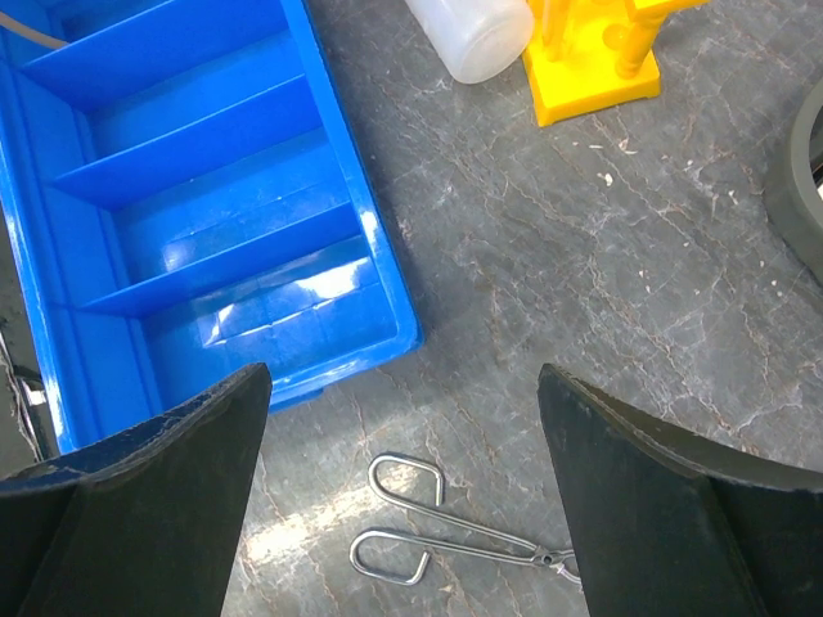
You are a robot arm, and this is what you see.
In the frame, are the jaws right or left of the blue divided bin at pixel x=198, y=237?
Right
In the displayed image, does the blue divided bin at pixel x=198, y=237 lie down or up relative to the thin tan rubber tube at pixel x=53, y=41?
Down
In the photo, is the blue divided bin at pixel x=198, y=237 right or left of the thin tan rubber tube at pixel x=53, y=41?
Right
